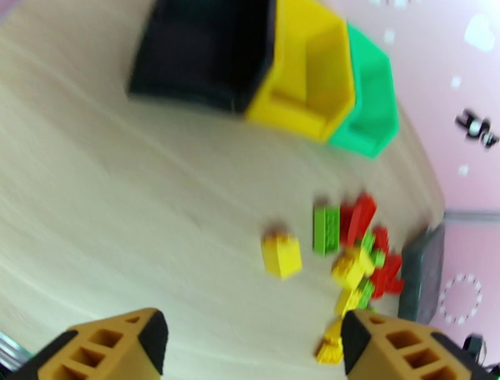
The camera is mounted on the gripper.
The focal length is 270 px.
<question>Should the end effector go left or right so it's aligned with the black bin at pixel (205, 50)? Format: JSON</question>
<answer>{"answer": "left"}</answer>
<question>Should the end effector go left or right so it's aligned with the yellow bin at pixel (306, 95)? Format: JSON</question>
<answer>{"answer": "right"}</answer>
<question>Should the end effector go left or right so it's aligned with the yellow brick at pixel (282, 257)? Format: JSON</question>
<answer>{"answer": "right"}</answer>
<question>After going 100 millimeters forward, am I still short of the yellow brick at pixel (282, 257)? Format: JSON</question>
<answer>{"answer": true}</answer>
